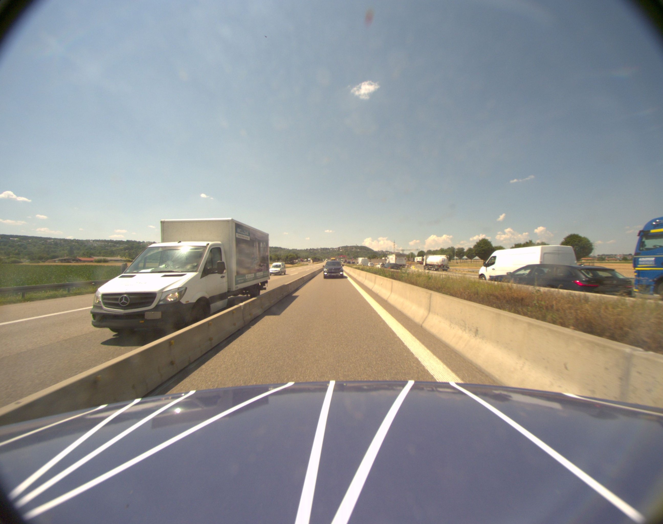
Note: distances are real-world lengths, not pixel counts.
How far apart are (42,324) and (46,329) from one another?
105cm

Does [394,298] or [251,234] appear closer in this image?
[394,298]

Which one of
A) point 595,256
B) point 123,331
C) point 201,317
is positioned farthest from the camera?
point 595,256

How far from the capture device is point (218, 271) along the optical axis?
6149mm

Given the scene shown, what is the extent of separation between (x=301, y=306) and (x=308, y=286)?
7575 millimetres

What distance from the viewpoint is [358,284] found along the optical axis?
648 inches

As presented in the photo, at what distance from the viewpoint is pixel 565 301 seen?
5.03 meters

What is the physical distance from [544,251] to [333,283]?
12742 mm

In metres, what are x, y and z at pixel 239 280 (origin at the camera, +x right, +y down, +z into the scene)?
(-3.07, 0.54, 7.68)

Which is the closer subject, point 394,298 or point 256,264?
point 394,298

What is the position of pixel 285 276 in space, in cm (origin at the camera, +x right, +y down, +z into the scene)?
(-607, 146, 2955)

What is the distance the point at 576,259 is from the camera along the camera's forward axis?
1103 centimetres

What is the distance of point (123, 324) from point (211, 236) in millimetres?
3245

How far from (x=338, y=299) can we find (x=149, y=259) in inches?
264

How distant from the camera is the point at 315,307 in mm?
8734

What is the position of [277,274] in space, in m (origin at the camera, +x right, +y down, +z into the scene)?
(-7.32, 1.26, 30.94)

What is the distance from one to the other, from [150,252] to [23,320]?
19.5 ft

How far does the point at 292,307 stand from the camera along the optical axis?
8957 mm

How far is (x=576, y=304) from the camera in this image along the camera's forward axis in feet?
15.2

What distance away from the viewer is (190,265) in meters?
7.11

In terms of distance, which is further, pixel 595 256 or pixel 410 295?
pixel 595 256

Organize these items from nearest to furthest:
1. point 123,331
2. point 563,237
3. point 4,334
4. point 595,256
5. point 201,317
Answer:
point 123,331 → point 201,317 → point 4,334 → point 595,256 → point 563,237

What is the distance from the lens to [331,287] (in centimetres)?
1492
